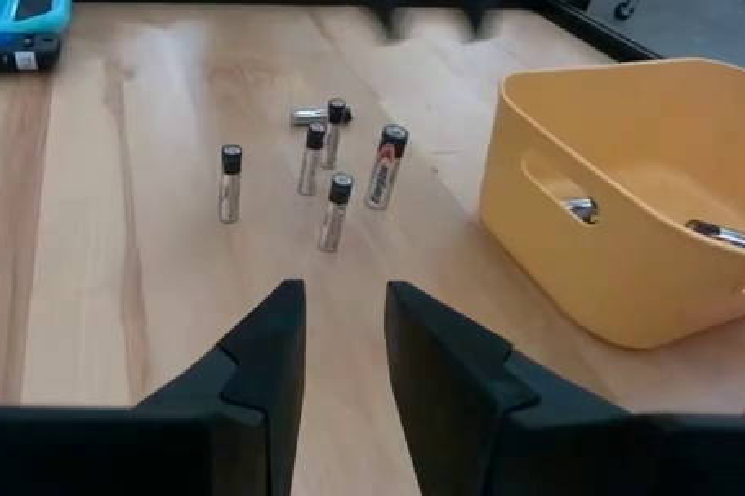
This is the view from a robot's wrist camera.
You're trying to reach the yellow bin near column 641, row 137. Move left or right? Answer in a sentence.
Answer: The lateral correction needed for the yellow bin near column 641, row 137 is to the right.
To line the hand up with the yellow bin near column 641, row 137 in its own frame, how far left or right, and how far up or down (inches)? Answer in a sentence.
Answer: The gripper should go 8.6 in to the right and 1.0 in down.
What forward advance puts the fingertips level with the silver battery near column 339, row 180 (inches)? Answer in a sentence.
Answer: Depth-wise, along the approach, the silver battery near column 339, row 180 lies in front of the fingers by 5.5 in.
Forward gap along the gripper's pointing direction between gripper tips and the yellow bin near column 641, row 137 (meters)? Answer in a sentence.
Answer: The yellow bin near column 641, row 137 lies ahead of the gripper tips, along the gripper axis, by 0.248 m.
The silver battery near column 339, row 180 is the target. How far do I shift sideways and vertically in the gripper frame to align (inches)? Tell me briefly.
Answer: You'd move 0.3 in to the right and 0.8 in down.
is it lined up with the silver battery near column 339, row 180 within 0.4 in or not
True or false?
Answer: false
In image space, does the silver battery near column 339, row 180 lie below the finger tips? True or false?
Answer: False.
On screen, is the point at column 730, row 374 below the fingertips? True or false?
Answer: True.
